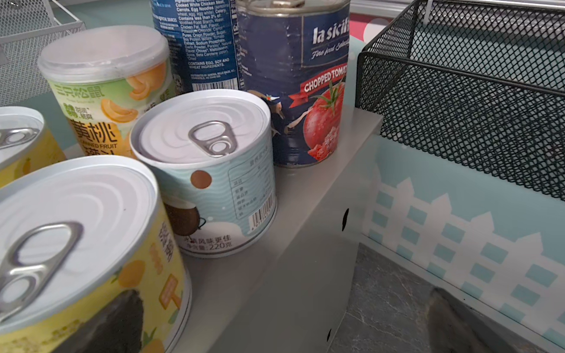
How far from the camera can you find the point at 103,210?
116 millimetres

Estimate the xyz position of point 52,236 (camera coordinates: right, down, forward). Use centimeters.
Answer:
(-8.3, 2.0, 10.8)

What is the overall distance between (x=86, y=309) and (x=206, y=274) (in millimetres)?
72

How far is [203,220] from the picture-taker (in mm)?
153

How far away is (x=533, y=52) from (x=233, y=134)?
1.127 ft

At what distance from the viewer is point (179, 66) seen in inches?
8.97

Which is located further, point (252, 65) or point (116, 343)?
point (252, 65)

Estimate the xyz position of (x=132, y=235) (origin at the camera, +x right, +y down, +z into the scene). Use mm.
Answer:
(-53, 19, 106)

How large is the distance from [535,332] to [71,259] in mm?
656

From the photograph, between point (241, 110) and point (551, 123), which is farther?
point (551, 123)

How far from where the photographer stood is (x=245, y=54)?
0.18 meters

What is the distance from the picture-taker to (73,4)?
49.4cm

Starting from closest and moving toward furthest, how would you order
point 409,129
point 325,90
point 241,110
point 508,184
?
point 241,110
point 325,90
point 409,129
point 508,184

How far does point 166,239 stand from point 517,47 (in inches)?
15.17

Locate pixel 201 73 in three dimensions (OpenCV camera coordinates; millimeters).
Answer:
(-66, -79, 229)

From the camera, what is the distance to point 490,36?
1.016 ft

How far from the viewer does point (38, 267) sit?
0.10 metres

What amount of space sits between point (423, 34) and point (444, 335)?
355mm

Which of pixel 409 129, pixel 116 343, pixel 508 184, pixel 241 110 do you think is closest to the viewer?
pixel 116 343

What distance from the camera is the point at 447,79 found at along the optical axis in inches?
8.63

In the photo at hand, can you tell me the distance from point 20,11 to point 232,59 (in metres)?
0.45

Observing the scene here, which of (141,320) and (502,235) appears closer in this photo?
(141,320)

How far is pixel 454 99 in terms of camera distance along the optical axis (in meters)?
0.23
